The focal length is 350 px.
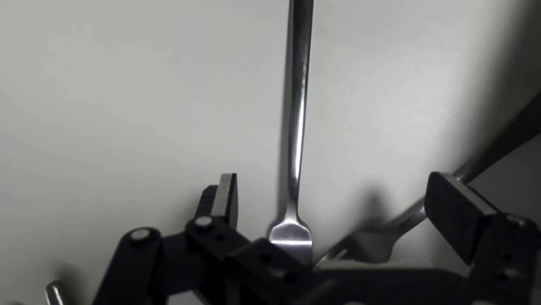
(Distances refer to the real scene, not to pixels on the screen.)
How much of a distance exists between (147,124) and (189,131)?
2.5 cm

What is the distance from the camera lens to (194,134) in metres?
0.20

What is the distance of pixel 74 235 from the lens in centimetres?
20.0

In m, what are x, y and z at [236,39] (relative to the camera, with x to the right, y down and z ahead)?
(-0.020, -0.066, 0.202)

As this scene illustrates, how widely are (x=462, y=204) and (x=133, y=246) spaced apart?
0.12 meters

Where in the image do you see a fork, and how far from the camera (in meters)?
[298,125], 0.195 meters

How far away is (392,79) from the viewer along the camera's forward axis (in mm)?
197

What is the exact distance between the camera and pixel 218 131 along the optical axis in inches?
7.85

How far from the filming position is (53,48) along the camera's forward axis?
0.675ft

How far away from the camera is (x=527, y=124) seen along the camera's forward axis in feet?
0.63

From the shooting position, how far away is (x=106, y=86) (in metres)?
0.20

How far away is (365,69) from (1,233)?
0.23 m

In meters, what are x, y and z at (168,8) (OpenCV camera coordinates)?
(-0.061, -0.086, 0.204)

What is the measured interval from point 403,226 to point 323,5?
13.3cm

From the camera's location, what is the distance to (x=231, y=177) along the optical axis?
0.15 metres
